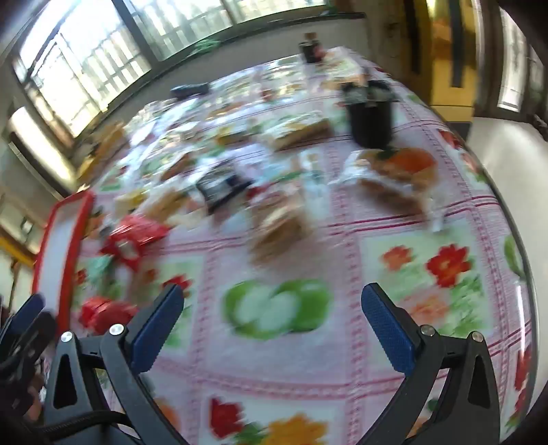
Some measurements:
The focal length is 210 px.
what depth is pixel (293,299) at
Seen from the camera, pixel (293,299) lies at a depth of 14.8cm.
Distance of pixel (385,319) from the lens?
Pixel (385,319) appears at a camera distance of 7.6cm.
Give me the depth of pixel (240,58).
By my estimate, pixel (240,58) is 94.5cm from the camera.
